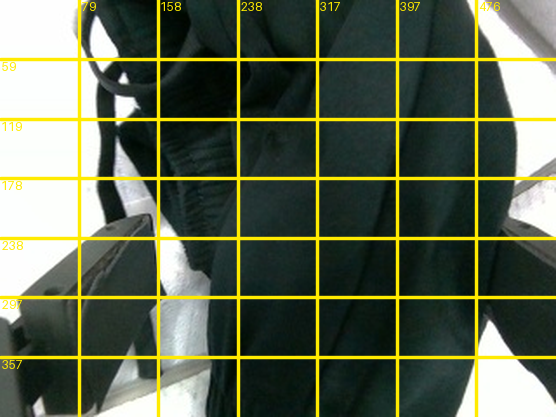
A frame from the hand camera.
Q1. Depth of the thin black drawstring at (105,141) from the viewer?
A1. ~140 mm

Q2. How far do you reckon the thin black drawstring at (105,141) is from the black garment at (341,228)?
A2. ~107 mm

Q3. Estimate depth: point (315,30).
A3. ~73 mm

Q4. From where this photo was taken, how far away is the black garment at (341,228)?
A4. ~69 mm

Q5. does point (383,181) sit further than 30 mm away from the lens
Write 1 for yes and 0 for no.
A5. 1

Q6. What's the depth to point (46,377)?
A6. ~60 mm

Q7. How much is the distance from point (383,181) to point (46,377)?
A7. ~65 mm

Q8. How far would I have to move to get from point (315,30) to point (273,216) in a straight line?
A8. ~37 mm

